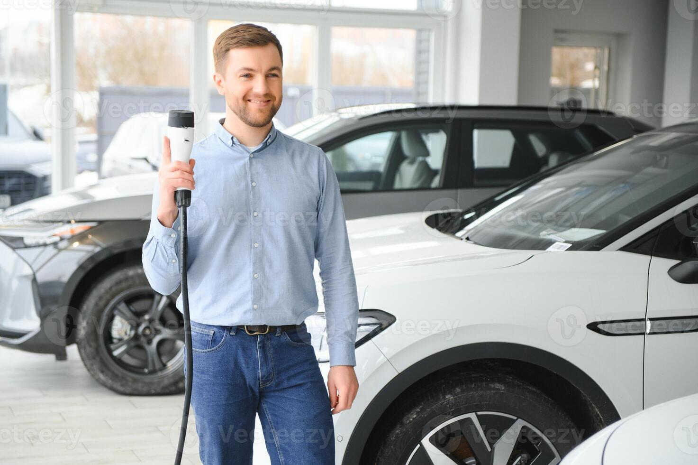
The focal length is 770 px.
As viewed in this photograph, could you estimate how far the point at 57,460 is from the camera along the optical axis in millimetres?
3740

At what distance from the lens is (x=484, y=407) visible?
2537 mm

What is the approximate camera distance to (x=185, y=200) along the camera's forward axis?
70.7 inches

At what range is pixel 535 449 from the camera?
8.46ft

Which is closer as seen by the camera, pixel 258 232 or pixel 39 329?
pixel 258 232

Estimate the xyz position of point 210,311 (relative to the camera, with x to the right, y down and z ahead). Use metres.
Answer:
(-0.35, 0.20, 1.98)

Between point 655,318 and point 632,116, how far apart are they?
9.19 m

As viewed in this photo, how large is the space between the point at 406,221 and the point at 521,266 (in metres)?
1.13

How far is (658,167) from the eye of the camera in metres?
3.21

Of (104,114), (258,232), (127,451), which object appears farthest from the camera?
(104,114)

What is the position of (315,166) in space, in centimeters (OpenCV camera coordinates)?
(-9, -18, 208)

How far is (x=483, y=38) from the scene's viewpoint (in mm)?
9531

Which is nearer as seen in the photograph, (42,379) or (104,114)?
(42,379)

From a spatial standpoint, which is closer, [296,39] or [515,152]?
[515,152]

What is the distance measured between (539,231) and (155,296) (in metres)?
2.50

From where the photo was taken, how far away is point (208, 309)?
1.98 m

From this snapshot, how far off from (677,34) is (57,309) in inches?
365

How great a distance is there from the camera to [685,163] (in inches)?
123

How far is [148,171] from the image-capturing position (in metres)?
8.82

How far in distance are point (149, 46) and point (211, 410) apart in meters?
7.73

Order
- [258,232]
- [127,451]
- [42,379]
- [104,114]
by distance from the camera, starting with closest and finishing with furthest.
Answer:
[258,232]
[127,451]
[42,379]
[104,114]

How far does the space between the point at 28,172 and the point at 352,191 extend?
4.89 m

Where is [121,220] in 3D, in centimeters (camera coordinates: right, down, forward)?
(-136, -7, 461)
